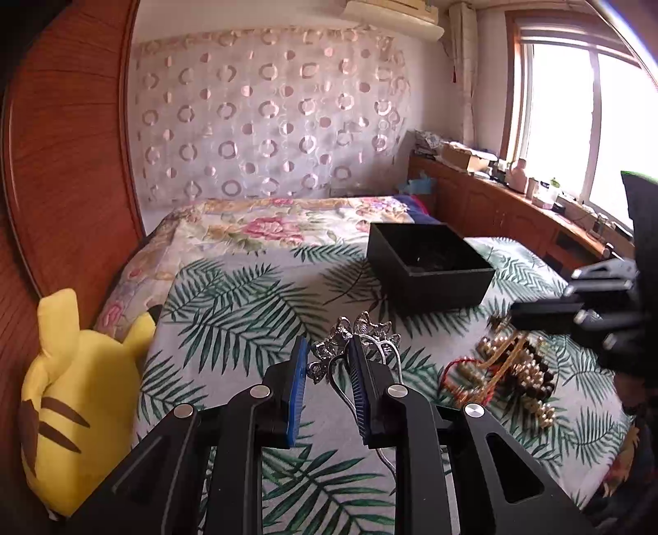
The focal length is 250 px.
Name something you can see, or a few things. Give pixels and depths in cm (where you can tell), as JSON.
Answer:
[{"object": "silver tiara", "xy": [366, 325], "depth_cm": 14.2}, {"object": "yellow plush toy", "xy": [78, 396]}, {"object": "palm-leaf bedspread", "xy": [230, 304], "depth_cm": 27.4}, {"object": "wooden headboard", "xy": [62, 164]}, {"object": "black box", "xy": [427, 269]}]

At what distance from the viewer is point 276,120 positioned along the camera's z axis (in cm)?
164.1

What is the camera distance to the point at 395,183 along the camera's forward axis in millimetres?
2170

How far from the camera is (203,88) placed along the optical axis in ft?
4.29

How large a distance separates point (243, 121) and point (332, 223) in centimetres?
121.8

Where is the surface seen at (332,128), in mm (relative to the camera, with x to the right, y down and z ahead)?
(31, -1228, 1783)

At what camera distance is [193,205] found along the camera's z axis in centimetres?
117.7

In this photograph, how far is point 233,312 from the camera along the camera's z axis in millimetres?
265

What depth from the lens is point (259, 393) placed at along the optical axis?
7.7cm

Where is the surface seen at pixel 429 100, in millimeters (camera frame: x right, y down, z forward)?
(930, -1654, 1762)

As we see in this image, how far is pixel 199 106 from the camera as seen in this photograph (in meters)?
1.39

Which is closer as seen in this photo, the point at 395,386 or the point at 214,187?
the point at 395,386

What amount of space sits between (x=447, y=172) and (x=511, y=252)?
61.60 inches

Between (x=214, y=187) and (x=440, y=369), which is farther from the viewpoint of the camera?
(x=214, y=187)

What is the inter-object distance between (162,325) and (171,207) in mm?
2013

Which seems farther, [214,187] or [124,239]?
[214,187]

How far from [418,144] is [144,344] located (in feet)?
7.90

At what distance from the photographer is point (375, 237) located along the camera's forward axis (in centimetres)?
31.9
